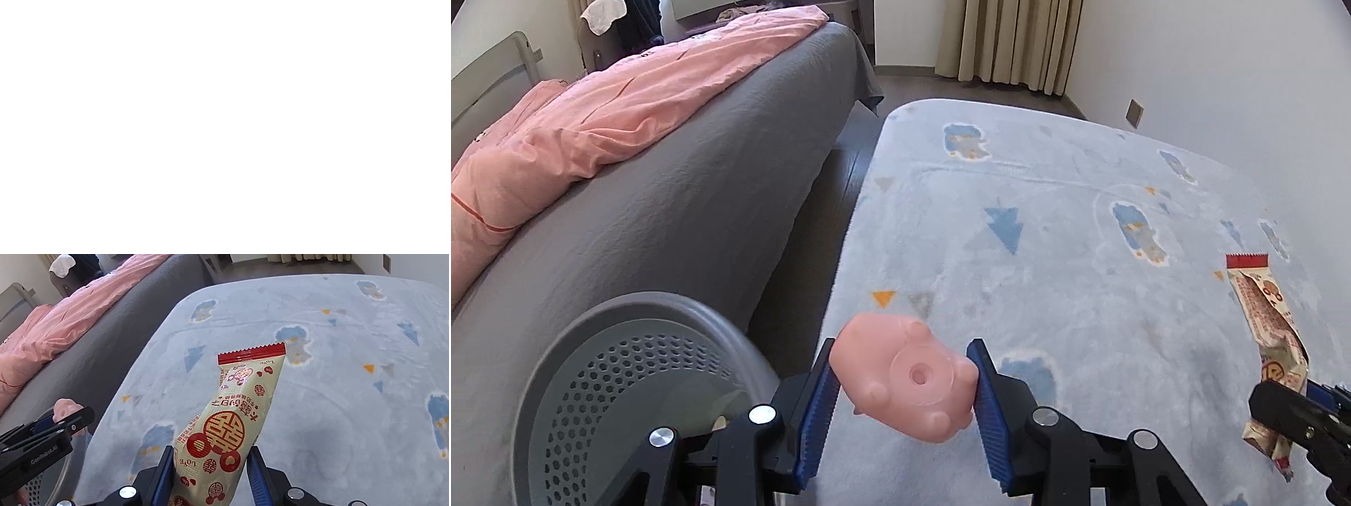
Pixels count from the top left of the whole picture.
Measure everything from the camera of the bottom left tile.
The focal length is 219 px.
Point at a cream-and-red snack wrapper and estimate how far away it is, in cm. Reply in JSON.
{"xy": [229, 428], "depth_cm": 10.6}
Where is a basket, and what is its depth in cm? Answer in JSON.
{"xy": [34, 486], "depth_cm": 34.1}
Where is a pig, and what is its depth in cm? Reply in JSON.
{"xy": [65, 407], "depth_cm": 19.7}
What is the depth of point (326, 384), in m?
0.220
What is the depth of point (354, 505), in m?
0.062
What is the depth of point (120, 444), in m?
0.265
